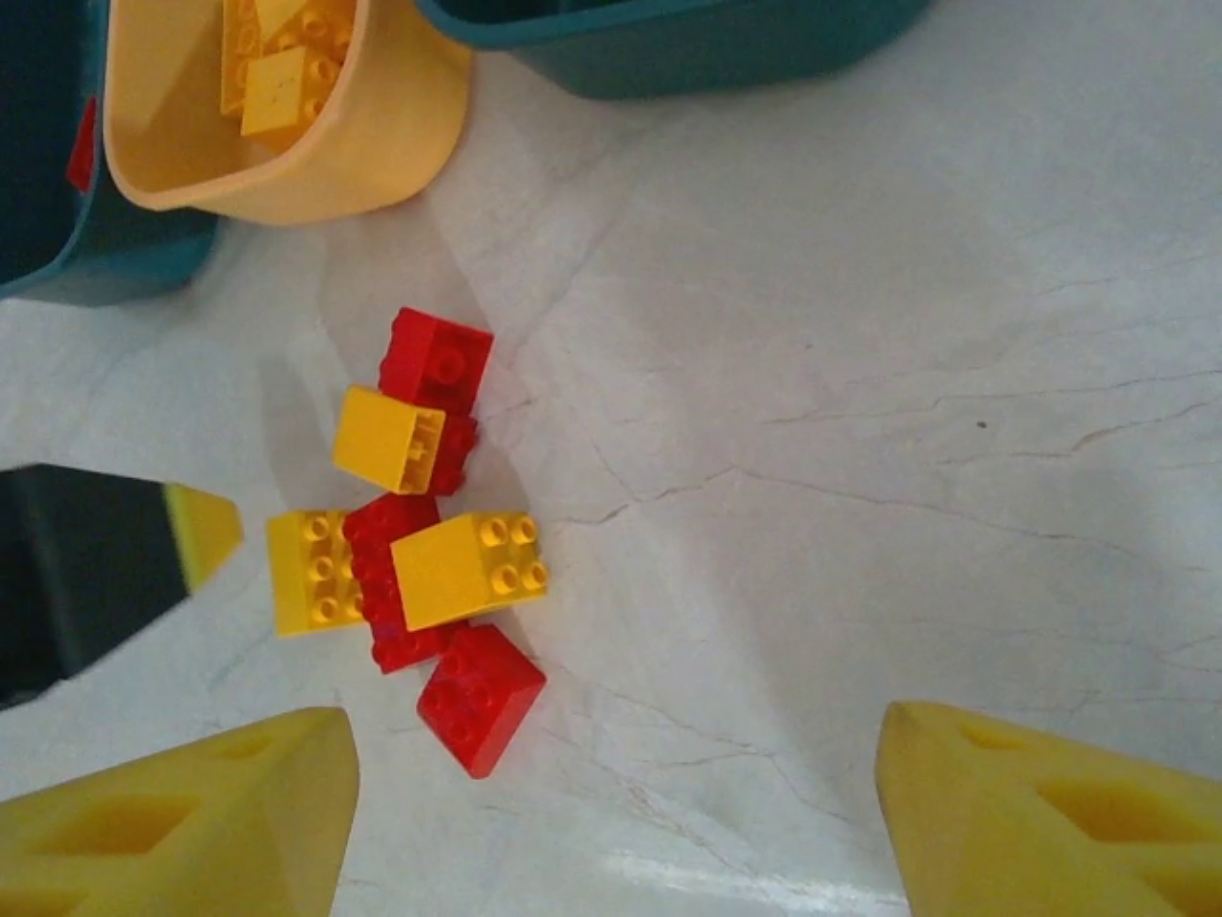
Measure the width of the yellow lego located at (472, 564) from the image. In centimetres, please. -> 3.2 centimetres
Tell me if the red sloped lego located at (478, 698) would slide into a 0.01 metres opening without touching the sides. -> no
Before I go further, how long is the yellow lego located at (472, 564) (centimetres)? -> 4.9 centimetres
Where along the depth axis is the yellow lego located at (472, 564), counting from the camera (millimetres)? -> 244 millimetres
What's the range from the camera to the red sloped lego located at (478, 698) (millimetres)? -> 254 millimetres
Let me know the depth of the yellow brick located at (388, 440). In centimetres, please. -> 26.8 centimetres
